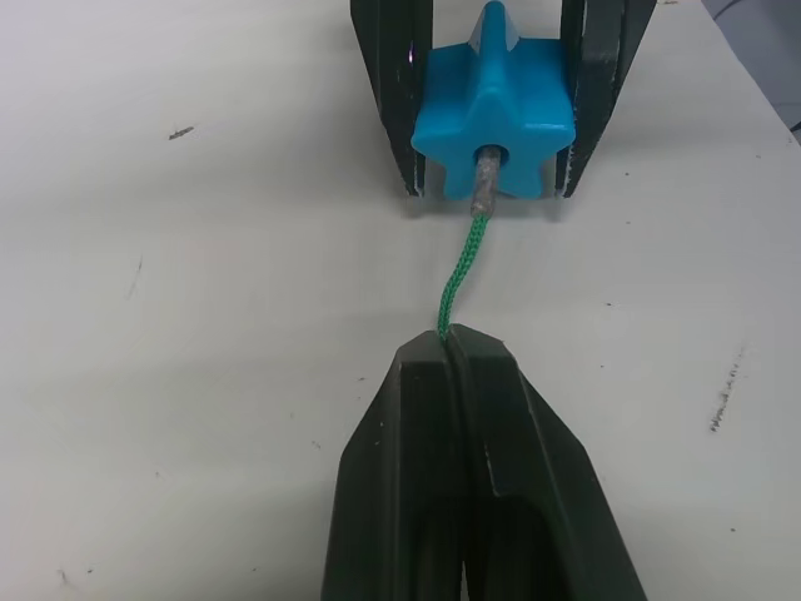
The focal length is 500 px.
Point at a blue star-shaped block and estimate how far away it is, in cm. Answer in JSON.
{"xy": [496, 88], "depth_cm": 9.0}
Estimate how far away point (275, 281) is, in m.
0.111
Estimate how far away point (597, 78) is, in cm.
9.5
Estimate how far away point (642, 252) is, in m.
0.107
